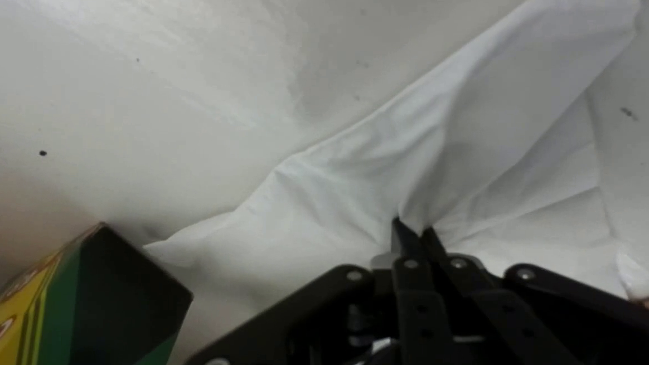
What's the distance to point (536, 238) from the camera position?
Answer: Approx. 167 millimeters
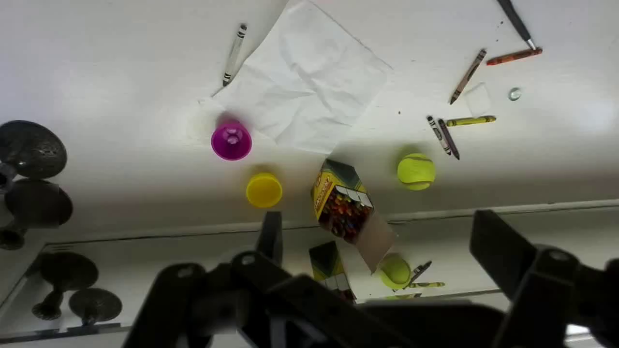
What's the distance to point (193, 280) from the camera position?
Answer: Approx. 103 millimeters
